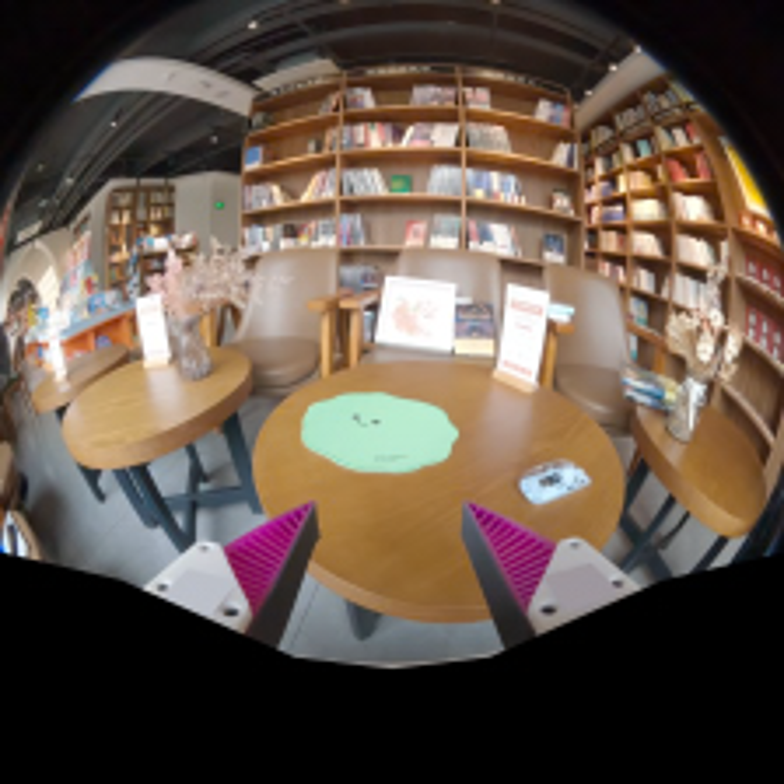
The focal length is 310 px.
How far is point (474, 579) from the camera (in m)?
0.25
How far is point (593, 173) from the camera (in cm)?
248.6
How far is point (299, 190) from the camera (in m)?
2.04
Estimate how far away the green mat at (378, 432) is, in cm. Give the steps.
Actual span: about 24.6 cm
Edge pixels: (302, 432), (456, 432)
Span in the image = 456 - 302 = 154 px
Depth = focal length * actual span / span in the image = 310 * 24.6 / 154 = 49.5 cm
